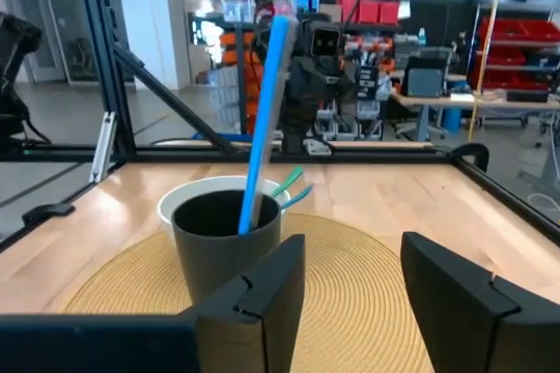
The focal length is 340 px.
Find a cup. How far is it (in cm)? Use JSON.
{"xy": [218, 253], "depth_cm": 20.6}
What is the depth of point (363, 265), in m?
0.400
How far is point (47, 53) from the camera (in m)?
5.145
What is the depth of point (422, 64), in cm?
220.7
